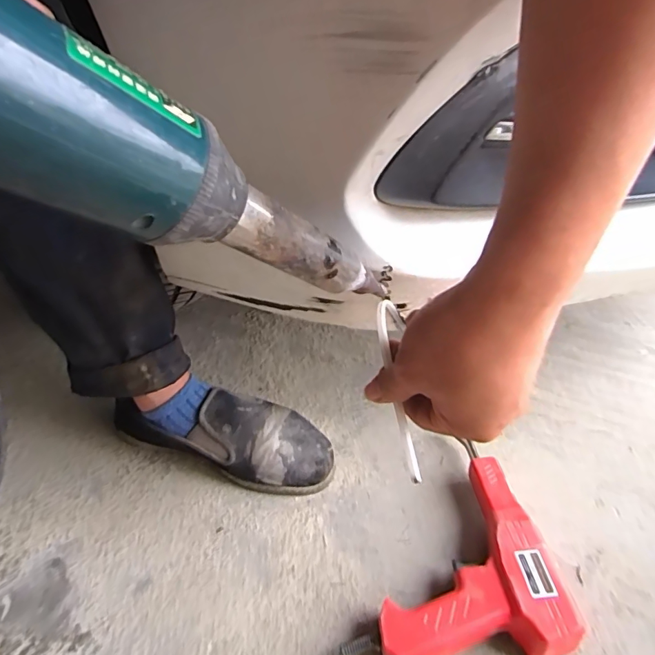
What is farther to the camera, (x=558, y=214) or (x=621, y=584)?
(x=621, y=584)

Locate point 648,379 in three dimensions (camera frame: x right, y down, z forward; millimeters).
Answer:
(439, 70, 620)

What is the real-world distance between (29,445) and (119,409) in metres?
0.128

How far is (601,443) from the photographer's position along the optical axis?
53.1 cm

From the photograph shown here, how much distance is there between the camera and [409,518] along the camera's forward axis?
1.528 ft

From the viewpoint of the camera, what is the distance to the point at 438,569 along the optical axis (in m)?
0.421

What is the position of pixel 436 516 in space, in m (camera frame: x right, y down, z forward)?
(0.110, 0.188, 0.465)

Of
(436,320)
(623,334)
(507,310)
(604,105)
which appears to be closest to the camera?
(604,105)

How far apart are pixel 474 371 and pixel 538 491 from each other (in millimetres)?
344

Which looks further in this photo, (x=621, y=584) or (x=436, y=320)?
(x=621, y=584)

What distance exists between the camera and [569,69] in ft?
0.554

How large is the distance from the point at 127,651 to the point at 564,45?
0.492m

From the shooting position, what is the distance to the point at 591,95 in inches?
6.42

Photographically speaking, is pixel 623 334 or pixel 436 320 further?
pixel 623 334

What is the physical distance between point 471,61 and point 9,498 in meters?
0.583

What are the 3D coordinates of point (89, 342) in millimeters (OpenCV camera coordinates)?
(-231, 13, 442)

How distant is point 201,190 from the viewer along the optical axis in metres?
0.172

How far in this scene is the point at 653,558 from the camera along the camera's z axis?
0.426m

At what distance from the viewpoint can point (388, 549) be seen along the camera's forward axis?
0.437 metres

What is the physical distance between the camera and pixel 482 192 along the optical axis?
0.320 m

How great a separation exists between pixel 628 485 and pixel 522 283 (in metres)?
0.423

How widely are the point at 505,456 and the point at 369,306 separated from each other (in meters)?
0.286

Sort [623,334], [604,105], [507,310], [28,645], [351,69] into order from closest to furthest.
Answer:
[604,105], [507,310], [351,69], [28,645], [623,334]
